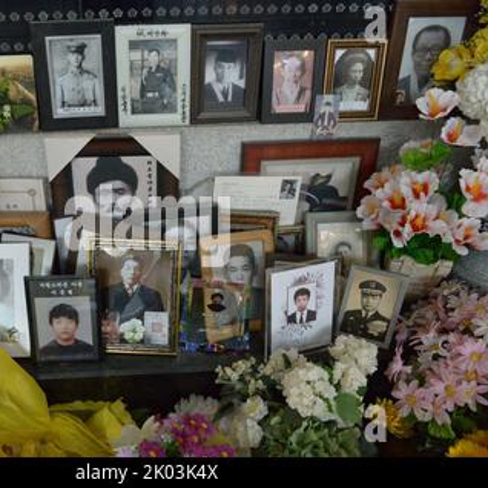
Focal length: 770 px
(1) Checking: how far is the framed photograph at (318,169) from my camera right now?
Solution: 1.84 m
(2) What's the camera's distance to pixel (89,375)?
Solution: 1.81 m
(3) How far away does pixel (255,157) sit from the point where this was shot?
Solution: 1.81 m
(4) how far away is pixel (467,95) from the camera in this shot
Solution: 1.62 m
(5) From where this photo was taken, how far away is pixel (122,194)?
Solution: 1.85 m
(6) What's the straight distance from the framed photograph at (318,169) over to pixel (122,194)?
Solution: 0.47 m
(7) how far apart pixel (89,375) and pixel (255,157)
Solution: 0.65 m
